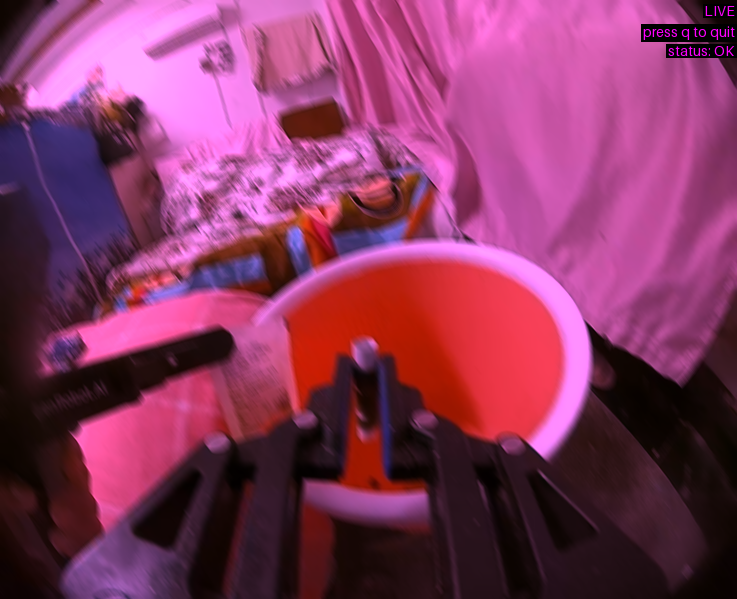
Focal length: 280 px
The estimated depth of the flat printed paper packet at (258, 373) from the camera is 0.156 metres.
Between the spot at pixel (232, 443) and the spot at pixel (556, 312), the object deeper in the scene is the spot at pixel (556, 312).
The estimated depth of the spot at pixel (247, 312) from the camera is 0.365 metres.
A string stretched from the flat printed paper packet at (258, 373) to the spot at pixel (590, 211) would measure 0.381 metres.
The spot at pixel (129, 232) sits 1.449 metres from the camera.
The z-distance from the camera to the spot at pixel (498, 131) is 0.348 metres.
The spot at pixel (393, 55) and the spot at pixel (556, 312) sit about 1.226 metres from each other.
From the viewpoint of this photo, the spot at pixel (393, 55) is 0.874 metres away.
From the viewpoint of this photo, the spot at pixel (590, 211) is 0.249 metres away.
